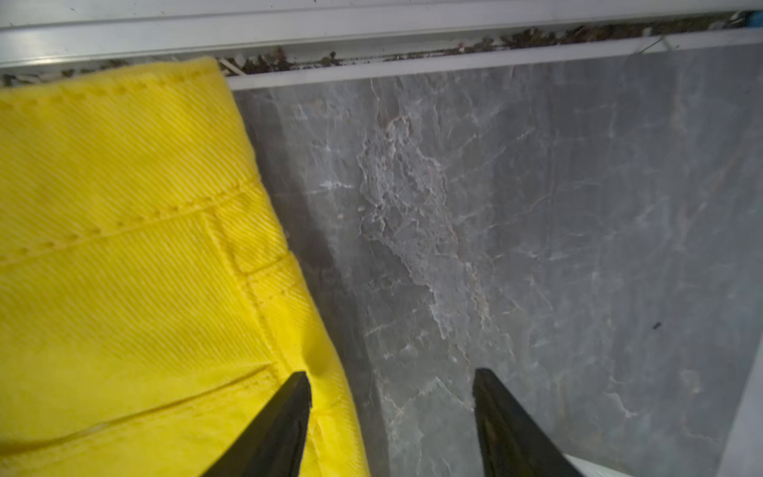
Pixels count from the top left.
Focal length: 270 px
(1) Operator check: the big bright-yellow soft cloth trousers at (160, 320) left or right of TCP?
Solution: left
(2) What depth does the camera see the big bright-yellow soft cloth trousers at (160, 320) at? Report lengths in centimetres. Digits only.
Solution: 9
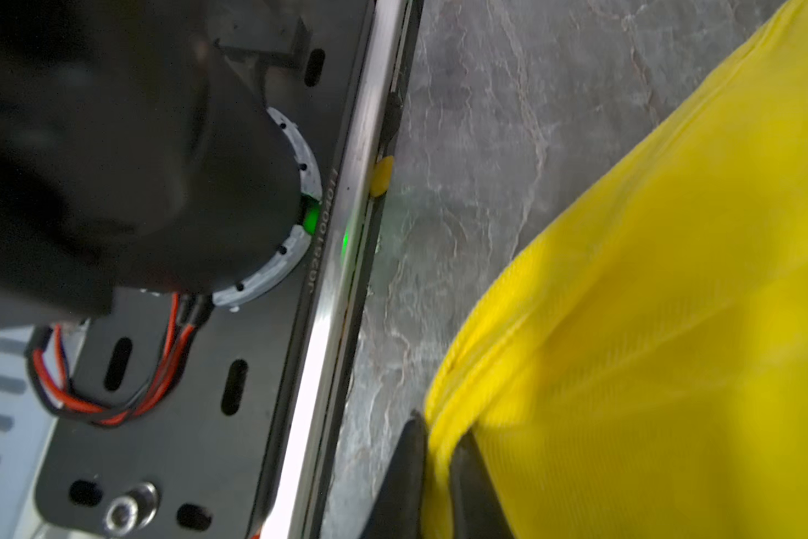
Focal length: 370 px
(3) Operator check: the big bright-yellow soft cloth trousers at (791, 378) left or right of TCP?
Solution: right
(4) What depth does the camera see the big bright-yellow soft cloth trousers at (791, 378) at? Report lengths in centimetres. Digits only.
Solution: 11
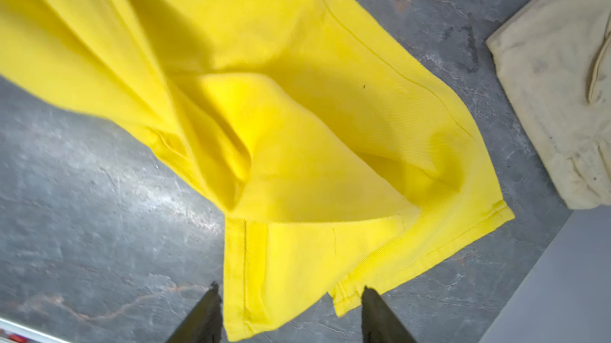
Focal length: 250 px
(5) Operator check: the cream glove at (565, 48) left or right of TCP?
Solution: right
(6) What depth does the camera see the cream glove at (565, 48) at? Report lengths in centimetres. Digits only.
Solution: 25
